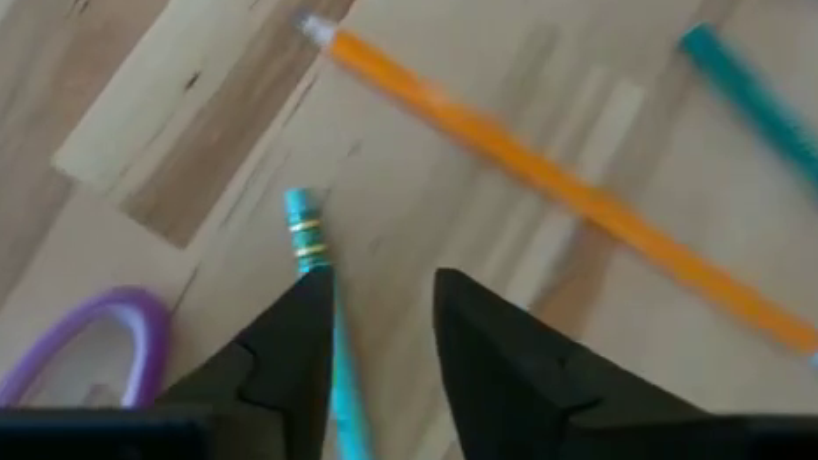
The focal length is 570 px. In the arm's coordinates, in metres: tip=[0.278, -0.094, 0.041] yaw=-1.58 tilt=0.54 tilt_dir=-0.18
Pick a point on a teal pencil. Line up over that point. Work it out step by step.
Teal pencil: at (304, 215)
Spot straight below the gripper: (362, 301)
Offset right in the picture: about -0.016 m
Offset up in the picture: about 0.023 m
Picture right, in the arm's axes = (cos(yaw), sin(yaw)) = (cos(-1.58), sin(-1.58)) = (-0.009, -1.000)
Picture up, in the arm's axes = (-sin(yaw), cos(yaw)) = (1.000, -0.009)
Move = offset right * picture right + offset up * picture up = -0.016 * (-0.009, -1.000) + 0.023 * (1.000, -0.009) = (0.023, 0.016) m
New position = tip + move = (0.278, -0.094) + (0.023, 0.016) = (0.301, -0.078) m
Distance to move = sqrt(0.023^2 + 0.016^2) = 0.028 m
Lined up before moving (within 0.02 m)? 0.028 >= 0.02, so no
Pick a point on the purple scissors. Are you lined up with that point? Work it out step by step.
Purple scissors: at (123, 302)
Spot straight below the gripper: (362, 301)
Offset right in the picture: about -0.063 m
Offset up in the picture: about -0.001 m
Picture right, in the arm's axes = (cos(yaw), sin(yaw)) = (cos(-1.58), sin(-1.58)) = (-0.009, -1.000)
Picture up, in the arm's axes = (-sin(yaw), cos(yaw)) = (1.000, -0.009)
Move = offset right * picture right + offset up * picture up = -0.063 * (-0.009, -1.000) + (-0.001) * (1.000, -0.009) = (0.000, 0.063) m
New position = tip + move = (0.278, -0.094) + (0.000, 0.063) = (0.278, -0.031) m
Distance to move = sqrt(0.000^2 + 0.063^2) = 0.063 m
Lined up (within 0.02 m)? 0.063 >= 0.02, so no
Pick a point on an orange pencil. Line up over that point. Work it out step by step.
Orange pencil: at (467, 125)
Spot straight below the gripper: (362, 301)
Offset right in the picture: about 0.030 m
Offset up in the picture: about 0.049 m
Picture right, in the arm's axes = (cos(yaw), sin(yaw)) = (cos(-1.58), sin(-1.58)) = (-0.009, -1.000)
Picture up, in the arm's axes = (-sin(yaw), cos(yaw)) = (1.000, -0.009)
Move = offset right * picture right + offset up * picture up = 0.030 * (-0.009, -1.000) + 0.049 * (1.000, -0.009) = (0.049, -0.030) m
New position = tip + move = (0.278, -0.094) + (0.049, -0.030) = (0.327, -0.124) m
Distance to move = sqrt(0.049^2 + (-0.030)^2) = 0.057 m
Lined up before moving (within 0.02 m)? 0.057 >= 0.02, so no
